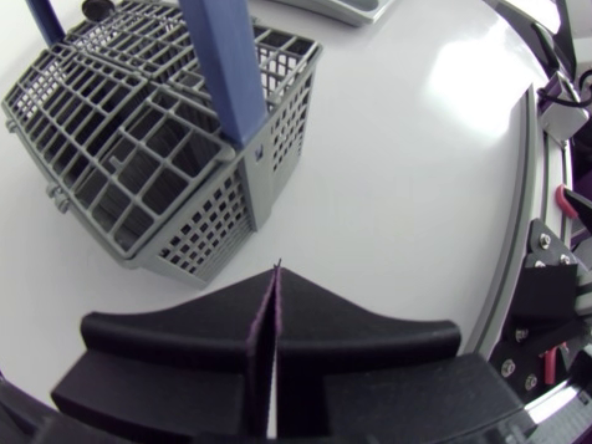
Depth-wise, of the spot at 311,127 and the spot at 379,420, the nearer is the spot at 379,420.
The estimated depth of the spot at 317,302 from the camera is 2.7 inches.
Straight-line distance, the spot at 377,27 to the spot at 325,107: 8.0 inches.
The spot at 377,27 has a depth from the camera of 13.1 inches.
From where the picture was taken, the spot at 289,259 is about 8.5 inches away.
